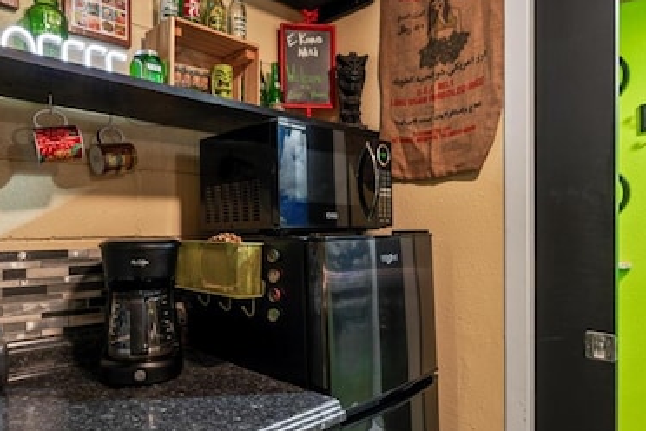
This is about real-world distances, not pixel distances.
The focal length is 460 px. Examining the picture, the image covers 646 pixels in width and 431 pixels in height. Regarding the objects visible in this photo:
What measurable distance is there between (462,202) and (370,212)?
0.94ft

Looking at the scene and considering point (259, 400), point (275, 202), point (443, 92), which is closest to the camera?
point (259, 400)

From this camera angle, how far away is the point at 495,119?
4.15 feet

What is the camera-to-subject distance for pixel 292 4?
1.76 m

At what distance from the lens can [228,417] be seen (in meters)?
0.88

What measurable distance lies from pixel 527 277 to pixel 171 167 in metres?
1.10

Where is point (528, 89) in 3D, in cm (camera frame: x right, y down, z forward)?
(57, -35, 119)

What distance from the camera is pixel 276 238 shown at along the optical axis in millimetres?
1126

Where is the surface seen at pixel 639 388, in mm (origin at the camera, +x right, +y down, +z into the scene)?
(1429, 777, 1880)

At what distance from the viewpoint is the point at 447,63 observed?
1.38 metres

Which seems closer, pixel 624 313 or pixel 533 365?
pixel 533 365

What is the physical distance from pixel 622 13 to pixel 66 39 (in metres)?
2.27

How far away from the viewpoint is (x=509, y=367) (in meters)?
1.22

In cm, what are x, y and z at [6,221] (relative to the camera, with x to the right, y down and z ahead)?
(-73, 1, 121)

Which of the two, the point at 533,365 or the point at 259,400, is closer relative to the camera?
the point at 259,400

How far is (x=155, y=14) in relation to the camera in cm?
145

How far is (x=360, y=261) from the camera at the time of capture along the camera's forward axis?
1.12 m

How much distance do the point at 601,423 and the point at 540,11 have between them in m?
1.09

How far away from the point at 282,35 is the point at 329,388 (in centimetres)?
116

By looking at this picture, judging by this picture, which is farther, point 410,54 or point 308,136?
point 410,54

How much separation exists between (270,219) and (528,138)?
729mm

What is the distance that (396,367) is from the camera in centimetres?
119

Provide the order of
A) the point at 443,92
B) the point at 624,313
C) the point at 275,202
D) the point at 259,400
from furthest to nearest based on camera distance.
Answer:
the point at 624,313
the point at 443,92
the point at 275,202
the point at 259,400
